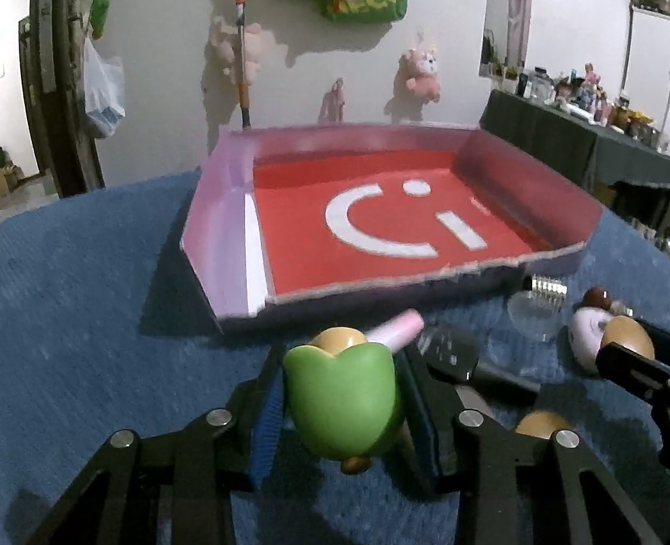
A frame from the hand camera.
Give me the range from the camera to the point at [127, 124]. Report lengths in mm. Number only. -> 1096
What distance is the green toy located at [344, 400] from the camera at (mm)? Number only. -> 95
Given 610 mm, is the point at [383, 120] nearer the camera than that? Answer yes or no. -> No
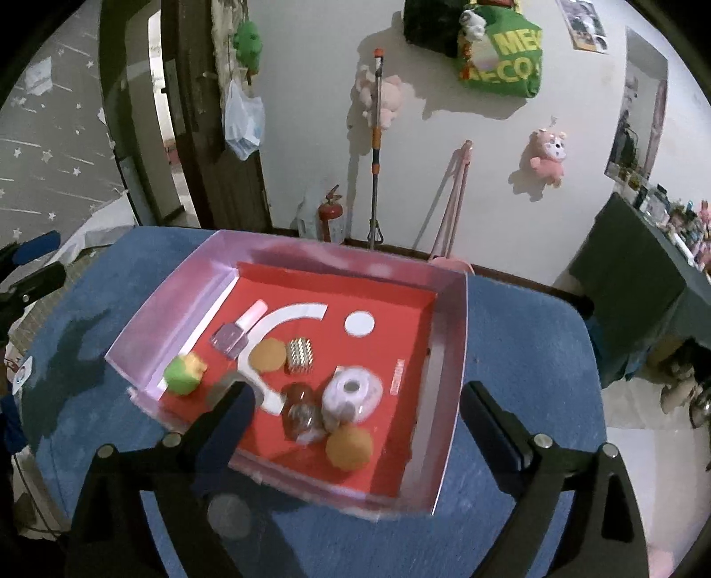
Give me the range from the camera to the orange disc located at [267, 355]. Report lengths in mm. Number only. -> 259
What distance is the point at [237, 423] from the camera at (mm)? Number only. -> 86
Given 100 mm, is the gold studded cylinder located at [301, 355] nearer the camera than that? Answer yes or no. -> No
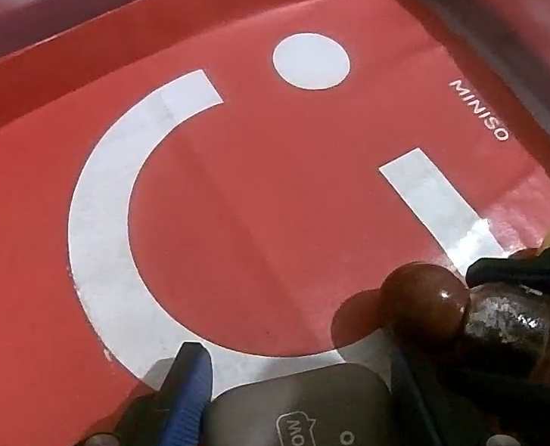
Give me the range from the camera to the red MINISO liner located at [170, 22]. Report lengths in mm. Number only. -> 172
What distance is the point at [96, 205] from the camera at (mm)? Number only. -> 148
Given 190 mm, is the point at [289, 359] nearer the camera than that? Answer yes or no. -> Yes
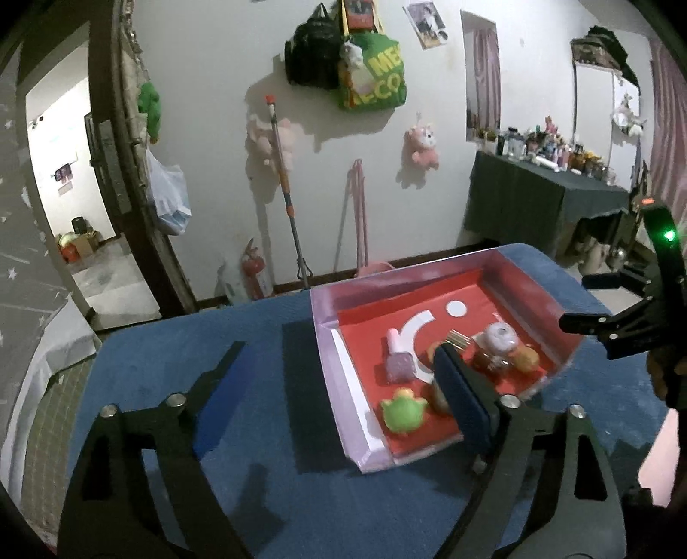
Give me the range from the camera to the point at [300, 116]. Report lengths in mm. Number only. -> 1081
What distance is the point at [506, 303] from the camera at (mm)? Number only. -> 374
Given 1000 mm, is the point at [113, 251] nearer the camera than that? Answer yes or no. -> No
